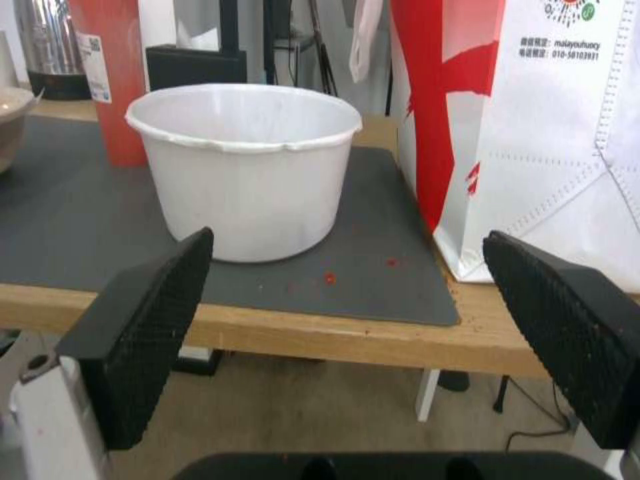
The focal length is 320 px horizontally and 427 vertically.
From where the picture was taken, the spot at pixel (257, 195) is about 11 in away.
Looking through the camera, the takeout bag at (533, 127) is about 10 in away.
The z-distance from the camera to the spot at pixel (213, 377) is 50 in.
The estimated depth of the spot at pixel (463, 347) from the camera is 10 in.
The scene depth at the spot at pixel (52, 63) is 27 in.
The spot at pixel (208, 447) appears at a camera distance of 41 in.
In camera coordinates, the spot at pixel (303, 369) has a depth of 53 in.
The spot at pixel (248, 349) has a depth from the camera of 10 in.
